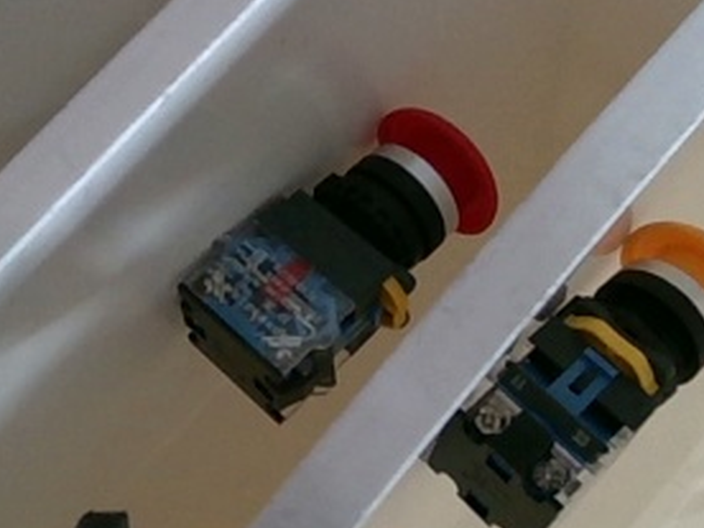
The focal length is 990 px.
From where the picture was taken, the button at (x=603, y=376) is about 20.6 cm away.
From where the picture was taken, point (x=373, y=210) is about 22.8 cm away.
From where the picture was taken, point (x=248, y=235) is about 22.1 cm away.
From where the picture was taken, point (x=54, y=24) is about 21.1 cm away.
